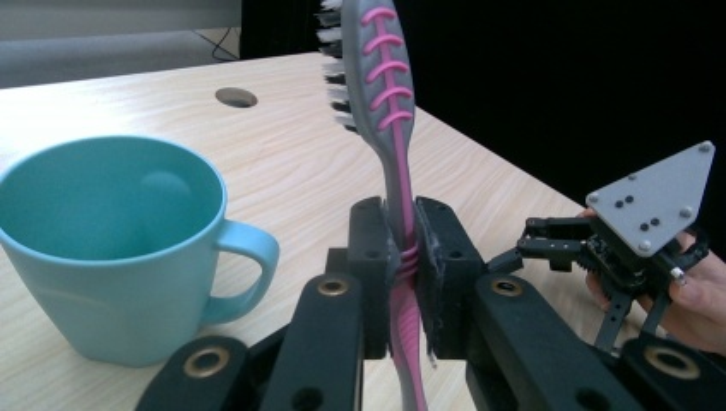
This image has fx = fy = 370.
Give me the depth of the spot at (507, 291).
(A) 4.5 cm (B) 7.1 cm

(B)

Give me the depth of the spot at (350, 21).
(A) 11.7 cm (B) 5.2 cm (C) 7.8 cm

(C)

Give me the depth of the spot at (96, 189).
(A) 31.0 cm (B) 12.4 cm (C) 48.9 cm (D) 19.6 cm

(D)

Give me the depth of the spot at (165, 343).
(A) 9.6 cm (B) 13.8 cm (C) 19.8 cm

(C)

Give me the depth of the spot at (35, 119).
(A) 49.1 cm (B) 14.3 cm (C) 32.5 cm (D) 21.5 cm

(C)

